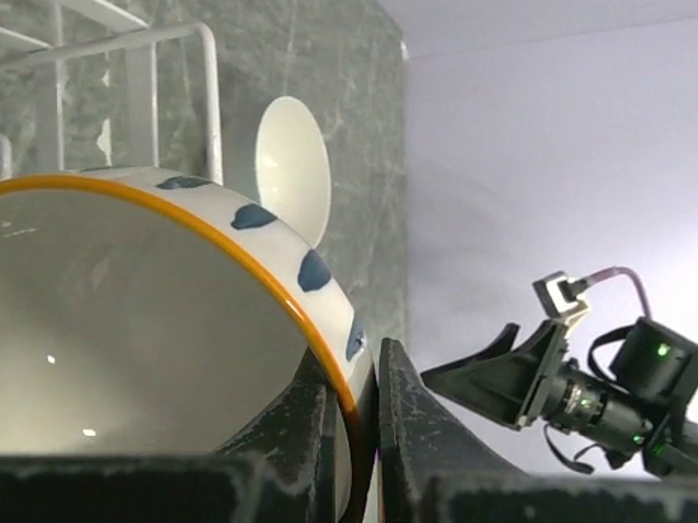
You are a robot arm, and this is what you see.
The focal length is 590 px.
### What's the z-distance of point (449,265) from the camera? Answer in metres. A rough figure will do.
About 0.93 meters from the camera.

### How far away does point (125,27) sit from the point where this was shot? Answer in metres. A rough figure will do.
0.23 meters from the camera.

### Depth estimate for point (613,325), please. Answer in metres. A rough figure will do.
0.84 meters or so.

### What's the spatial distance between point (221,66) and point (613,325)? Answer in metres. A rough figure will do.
About 0.65 meters, straight-line.

